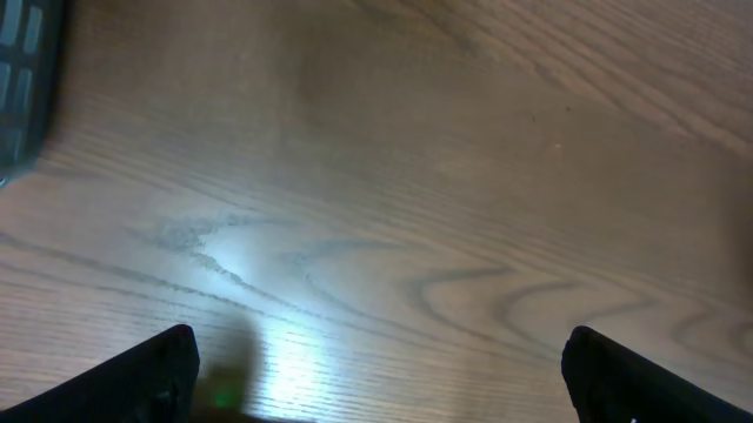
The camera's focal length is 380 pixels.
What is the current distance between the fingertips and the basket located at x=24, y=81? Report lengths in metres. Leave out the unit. 0.274
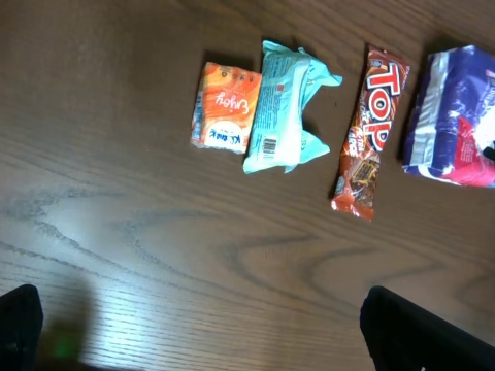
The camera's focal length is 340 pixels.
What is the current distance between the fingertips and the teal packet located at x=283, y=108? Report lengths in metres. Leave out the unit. 0.250
